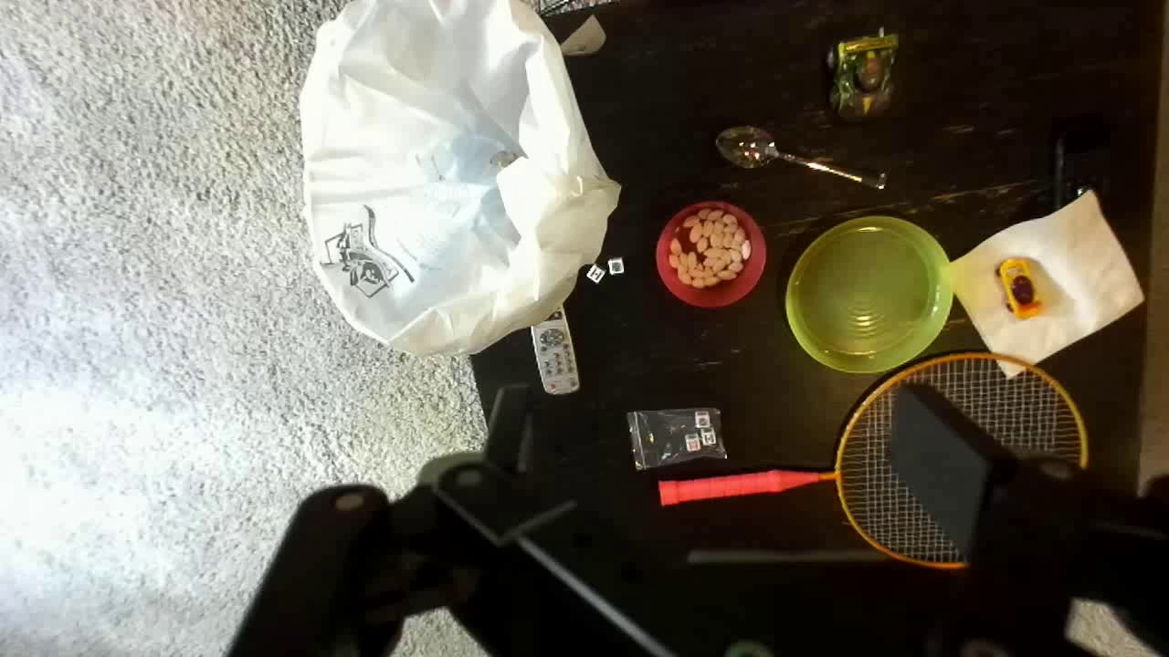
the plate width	7 in
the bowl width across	5 in
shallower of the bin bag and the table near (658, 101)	The bin bag
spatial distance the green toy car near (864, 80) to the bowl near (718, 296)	11 in
